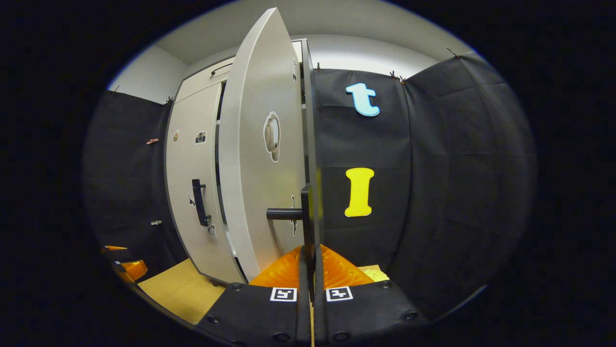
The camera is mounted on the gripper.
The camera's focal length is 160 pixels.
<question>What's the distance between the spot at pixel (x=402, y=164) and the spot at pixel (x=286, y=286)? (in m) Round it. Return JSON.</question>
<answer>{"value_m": 0.64}</answer>
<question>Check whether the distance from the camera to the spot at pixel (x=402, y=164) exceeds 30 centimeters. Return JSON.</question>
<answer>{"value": true}</answer>
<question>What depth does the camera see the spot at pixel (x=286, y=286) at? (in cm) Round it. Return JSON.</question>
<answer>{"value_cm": 7}</answer>
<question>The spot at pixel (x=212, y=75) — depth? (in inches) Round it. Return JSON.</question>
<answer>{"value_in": 8}</answer>
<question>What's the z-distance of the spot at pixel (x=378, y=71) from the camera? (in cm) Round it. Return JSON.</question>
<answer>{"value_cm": 48}</answer>
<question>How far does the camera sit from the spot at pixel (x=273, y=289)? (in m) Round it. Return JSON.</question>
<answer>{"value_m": 0.06}</answer>
